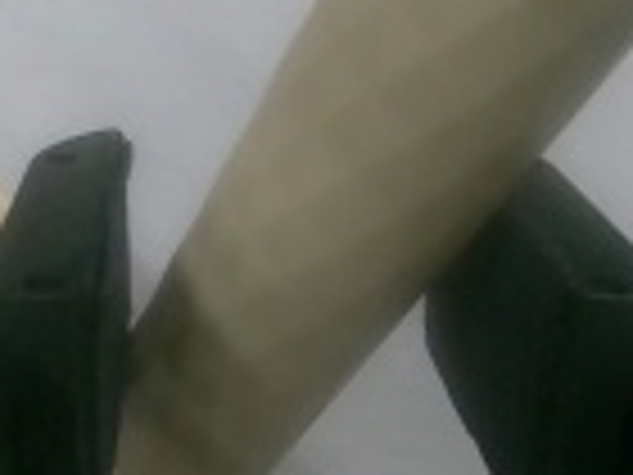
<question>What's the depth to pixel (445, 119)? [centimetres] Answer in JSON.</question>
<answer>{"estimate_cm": 7.5}</answer>
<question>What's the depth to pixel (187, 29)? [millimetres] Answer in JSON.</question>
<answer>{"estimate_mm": 253}</answer>
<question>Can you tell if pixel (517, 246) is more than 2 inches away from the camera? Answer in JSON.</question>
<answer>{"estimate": true}</answer>
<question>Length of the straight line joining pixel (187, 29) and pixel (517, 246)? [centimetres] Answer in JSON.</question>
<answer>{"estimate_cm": 18.3}</answer>
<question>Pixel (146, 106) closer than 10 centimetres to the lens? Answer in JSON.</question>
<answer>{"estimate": false}</answer>
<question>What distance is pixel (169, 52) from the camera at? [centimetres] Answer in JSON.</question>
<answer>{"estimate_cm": 24.9}</answer>
